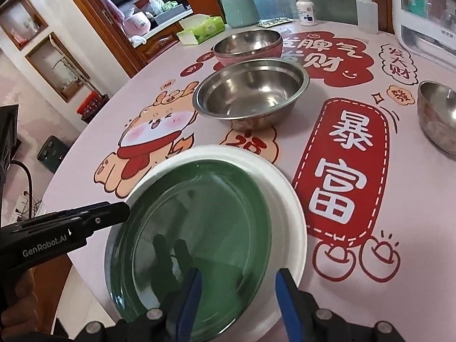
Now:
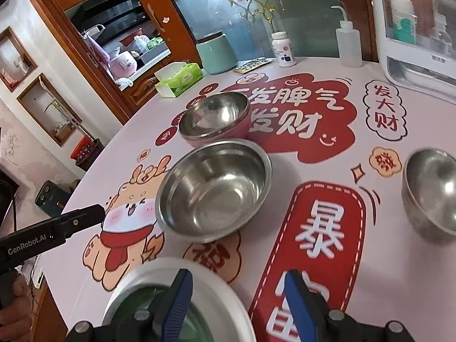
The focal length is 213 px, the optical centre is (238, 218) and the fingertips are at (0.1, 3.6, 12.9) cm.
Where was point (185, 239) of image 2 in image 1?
[226, 123]
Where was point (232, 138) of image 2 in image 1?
[268, 58]
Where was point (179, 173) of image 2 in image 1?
[221, 76]
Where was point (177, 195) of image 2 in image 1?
[217, 92]
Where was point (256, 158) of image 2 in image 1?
[293, 72]
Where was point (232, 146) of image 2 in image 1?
[268, 63]
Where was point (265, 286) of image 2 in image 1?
[304, 169]
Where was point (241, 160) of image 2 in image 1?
[277, 76]
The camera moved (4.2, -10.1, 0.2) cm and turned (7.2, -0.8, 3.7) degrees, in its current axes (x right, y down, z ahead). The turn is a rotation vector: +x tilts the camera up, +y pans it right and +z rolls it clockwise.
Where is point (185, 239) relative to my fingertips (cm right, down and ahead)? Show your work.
In image 1: (226, 123)
Lens distortion: too large to triangulate
Estimated depth ≈ 21.8 cm
Right of the camera ≈ -5.5 cm
Down from the camera ≈ 2.3 cm
Offset = (right, down, depth) − fingertips = (-5.5, 2.3, 21.8) − (0.1, 3.6, 12.9) = (-5.6, -1.3, 8.9) cm
Between the fingers? no
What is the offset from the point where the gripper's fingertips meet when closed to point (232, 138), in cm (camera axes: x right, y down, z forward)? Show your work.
In image 1: (268, 58)
Lens distortion: too large to triangulate
Estimated depth ≈ 27.3 cm
Right of the camera ≈ -0.8 cm
Down from the camera ≈ -10.7 cm
Offset = (right, down, depth) − fingertips = (-0.8, -10.7, 27.3) − (0.1, 3.6, 12.9) = (-0.9, -14.3, 14.4) cm
Between the fingers? no
